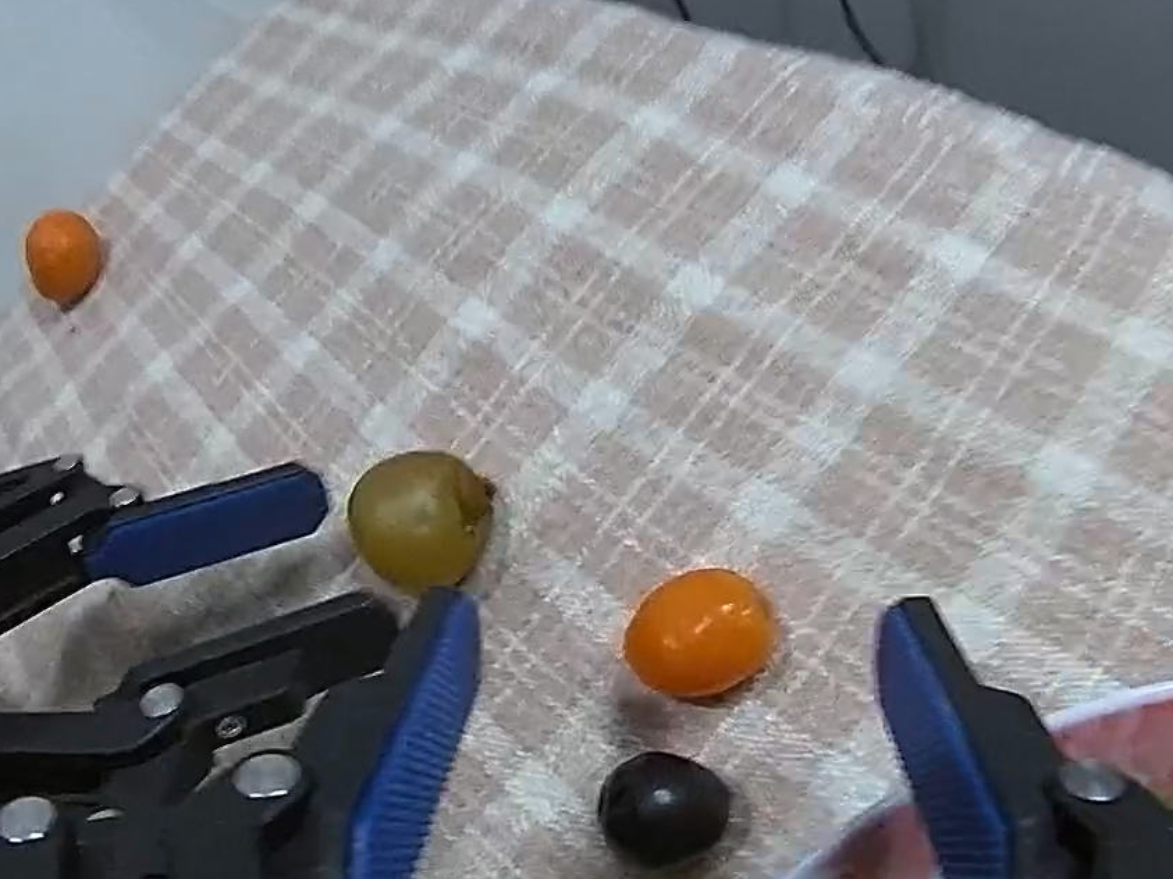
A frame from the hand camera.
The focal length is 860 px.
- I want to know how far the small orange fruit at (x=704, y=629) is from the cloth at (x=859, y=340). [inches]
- 3.1 inches.
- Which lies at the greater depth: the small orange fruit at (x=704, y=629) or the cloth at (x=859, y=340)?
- The cloth.
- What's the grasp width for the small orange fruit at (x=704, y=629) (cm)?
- 2.9 centimetres.
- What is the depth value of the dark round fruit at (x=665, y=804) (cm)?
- 13.6 centimetres.
